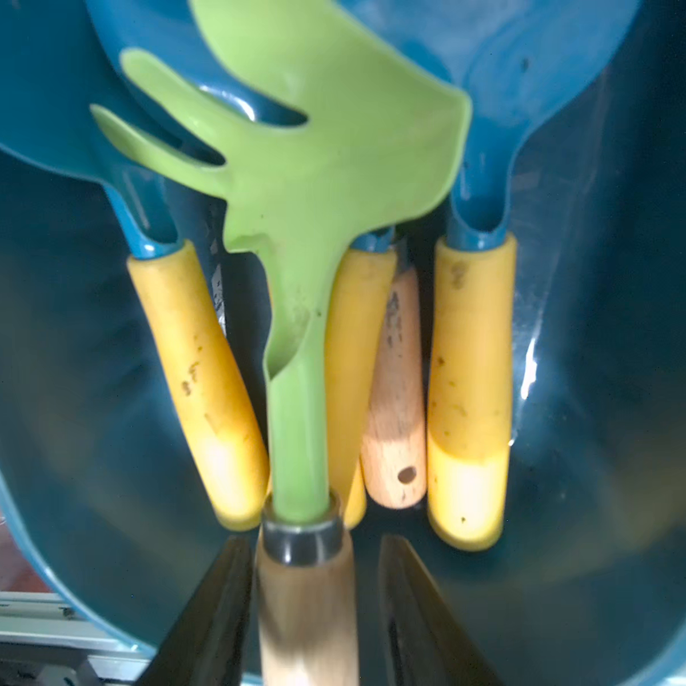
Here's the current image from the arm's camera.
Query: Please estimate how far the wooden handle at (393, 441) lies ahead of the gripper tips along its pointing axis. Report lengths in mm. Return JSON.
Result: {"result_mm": 30}
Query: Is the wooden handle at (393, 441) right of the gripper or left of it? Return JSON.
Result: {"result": "right"}
